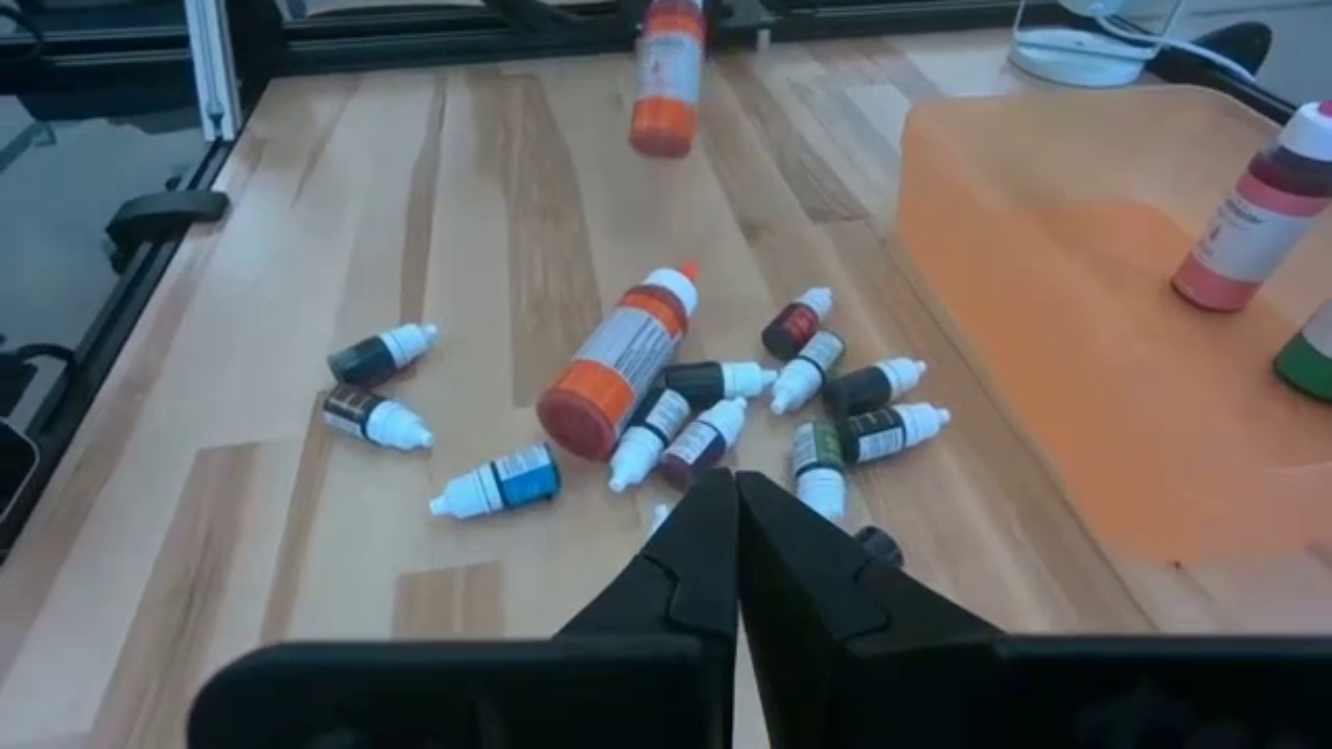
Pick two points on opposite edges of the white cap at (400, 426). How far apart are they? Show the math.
True size ≈ 2.7 cm
Opposite edges: (368, 416), (432, 437)
Size in pixels = √((432 - 368)² + (437 - 416)²) = 67 px
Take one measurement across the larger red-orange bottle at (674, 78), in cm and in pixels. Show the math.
True size ≈ 3.1 cm
Opposite edges: (640, 74), (700, 81)
Size in pixels = √((700 - 640)² + (81 - 74)²) = 60 px
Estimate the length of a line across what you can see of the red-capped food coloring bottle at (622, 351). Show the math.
True size ≈ 3.1 cm
Opposite edges: (593, 333), (657, 373)
Size in pixels = √((657 - 593)² + (373 - 333)²) = 75 px
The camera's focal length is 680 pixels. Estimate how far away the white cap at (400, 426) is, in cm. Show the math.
Distance from the camera = focal length · true size / size in pixels = 680 · 2.7 / 67 = 27.4 cm
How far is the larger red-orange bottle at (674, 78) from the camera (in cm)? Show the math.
Distance from the camera = focal length · true size / size in pixels = 680 · 3.1 / 60 = 35.1 cm
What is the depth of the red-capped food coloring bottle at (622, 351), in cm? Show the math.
Distance from the camera = focal length · true size / size in pixels = 680 · 3.1 / 75 = 28.1 cm
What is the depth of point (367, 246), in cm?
38.6
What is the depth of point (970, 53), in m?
0.595
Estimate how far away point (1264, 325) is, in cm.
33.8
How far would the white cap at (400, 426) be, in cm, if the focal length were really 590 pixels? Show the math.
Distance from the camera = focal length · true size / size in pixels = 590 · 2.7 / 67 = 23.8 cm
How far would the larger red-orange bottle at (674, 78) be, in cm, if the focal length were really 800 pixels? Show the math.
Distance from the camera = focal length · true size / size in pixels = 800 · 3.1 / 60 = 41.3 cm
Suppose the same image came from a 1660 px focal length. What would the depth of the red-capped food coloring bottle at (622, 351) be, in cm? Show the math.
Distance from the camera = focal length · true size / size in pixels = 1660 · 3.1 / 75 = 68.6 cm
